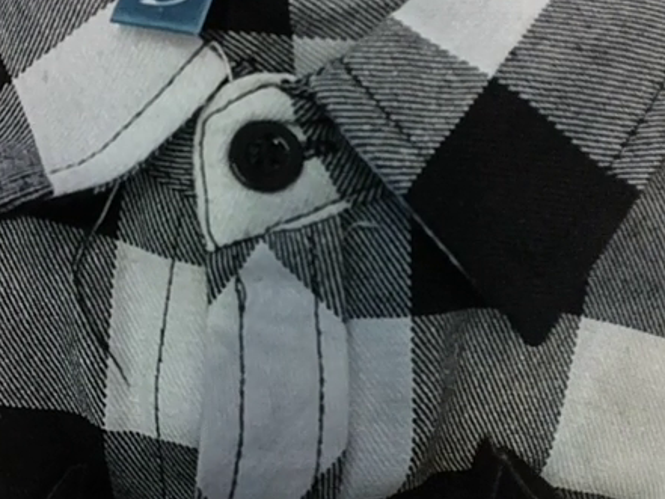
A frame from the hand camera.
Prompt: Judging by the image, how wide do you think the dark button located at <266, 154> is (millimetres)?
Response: Around 11 mm, I'd say.

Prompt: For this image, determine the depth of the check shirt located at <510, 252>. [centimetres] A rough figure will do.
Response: Estimated at 7 cm.

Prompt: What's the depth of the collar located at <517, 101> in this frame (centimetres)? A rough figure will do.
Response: 7 cm, roughly.

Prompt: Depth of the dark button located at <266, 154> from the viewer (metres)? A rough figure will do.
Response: Approximately 0.08 m.

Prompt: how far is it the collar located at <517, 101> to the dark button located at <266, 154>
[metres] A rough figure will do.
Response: It comes to 0.04 m.

